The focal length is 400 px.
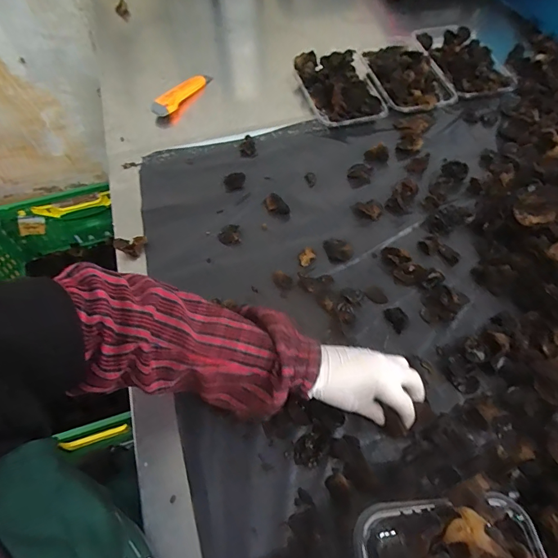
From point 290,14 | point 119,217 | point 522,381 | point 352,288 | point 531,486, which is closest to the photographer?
point 531,486

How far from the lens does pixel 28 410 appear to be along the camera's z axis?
232mm

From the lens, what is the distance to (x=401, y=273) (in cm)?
55.3

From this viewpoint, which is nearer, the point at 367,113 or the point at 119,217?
the point at 119,217

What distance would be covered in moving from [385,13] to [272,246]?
2.660 ft

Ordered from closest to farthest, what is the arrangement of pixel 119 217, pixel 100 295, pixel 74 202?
pixel 100 295
pixel 119 217
pixel 74 202

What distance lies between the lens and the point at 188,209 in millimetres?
608

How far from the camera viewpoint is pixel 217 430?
44.8cm

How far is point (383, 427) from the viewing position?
444 mm

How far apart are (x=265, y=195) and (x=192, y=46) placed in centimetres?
57.9

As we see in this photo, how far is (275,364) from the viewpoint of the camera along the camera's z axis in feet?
1.268

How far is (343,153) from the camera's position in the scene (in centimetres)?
68.5

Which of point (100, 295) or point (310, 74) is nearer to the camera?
point (100, 295)

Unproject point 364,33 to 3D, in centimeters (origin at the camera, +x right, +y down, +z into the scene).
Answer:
(23.2, -66.4, 109.0)

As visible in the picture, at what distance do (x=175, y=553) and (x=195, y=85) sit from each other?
761 millimetres

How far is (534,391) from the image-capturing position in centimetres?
44.2

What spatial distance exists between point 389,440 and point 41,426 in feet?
1.105

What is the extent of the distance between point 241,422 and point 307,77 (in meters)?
0.645

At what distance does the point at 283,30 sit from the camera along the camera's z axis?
1172 millimetres

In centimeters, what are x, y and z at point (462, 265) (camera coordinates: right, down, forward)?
(25.7, -1.9, 56.6)

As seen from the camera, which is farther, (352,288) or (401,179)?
(401,179)

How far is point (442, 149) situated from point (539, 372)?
39.8cm

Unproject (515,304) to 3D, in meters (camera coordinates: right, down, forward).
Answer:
(0.306, 0.032, 0.521)
